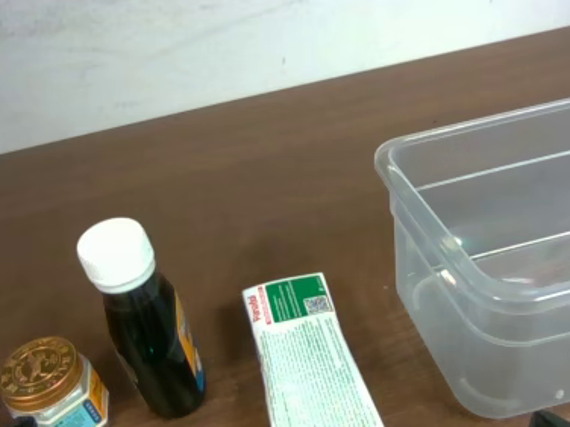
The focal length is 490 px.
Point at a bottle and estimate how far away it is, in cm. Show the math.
Position in the image: (143, 306)
Endpoints: (110, 331), (179, 304)
Apparent span = √((179 − 110)² + (331 − 304)²) = 74 px
Physical span ≈ 3.4 cm
Distance = focal length × physical span ÷ apparent span = 490 × 3.4 ÷ 74 = 22.5 cm
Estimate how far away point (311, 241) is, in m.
0.373
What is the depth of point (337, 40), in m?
0.586
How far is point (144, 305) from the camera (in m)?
0.221
